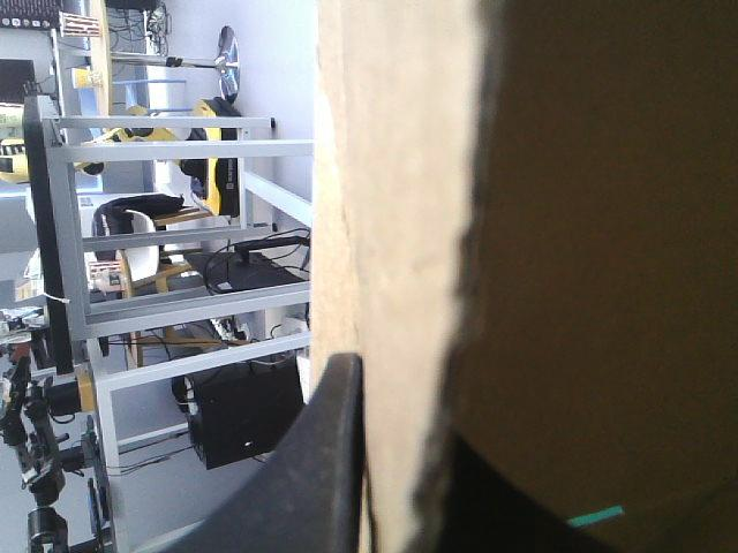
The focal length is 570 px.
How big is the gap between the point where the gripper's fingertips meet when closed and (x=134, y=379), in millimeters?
2127

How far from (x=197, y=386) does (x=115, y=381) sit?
0.330 meters

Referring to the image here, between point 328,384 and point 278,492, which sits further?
point 328,384

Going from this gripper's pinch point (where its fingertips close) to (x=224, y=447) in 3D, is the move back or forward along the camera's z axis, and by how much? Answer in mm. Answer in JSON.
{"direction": "forward", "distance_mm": 2214}

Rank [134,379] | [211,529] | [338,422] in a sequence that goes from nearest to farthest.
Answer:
[211,529] < [338,422] < [134,379]

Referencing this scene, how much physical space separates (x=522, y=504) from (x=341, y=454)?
0.025 metres

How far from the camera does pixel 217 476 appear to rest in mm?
2513

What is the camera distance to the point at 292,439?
0.084 meters

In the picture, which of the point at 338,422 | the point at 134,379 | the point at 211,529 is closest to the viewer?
the point at 211,529

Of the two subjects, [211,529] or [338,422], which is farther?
[338,422]

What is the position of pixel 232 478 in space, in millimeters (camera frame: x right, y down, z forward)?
(-581, 1017, 2525)

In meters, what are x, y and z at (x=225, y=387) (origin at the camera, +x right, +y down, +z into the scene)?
(-0.555, 0.558, 2.283)

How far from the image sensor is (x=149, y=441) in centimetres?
249.3

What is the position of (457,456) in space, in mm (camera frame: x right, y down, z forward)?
(13, 29, 79)

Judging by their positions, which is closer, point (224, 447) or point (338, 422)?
point (338, 422)

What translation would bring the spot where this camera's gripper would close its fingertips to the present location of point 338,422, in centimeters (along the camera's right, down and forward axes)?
(-0.6, -0.5, -3.2)

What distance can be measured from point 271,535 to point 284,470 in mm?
15

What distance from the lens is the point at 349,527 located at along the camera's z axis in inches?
2.50

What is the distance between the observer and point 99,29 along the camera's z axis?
3169mm

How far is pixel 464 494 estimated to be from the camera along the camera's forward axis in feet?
0.227

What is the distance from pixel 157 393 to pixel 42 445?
2.380ft

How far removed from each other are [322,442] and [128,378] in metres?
2.158

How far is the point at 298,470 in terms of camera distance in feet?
0.249

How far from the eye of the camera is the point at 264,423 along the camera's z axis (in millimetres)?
2361

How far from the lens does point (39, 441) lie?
74.21 inches

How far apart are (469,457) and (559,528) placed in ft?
0.061
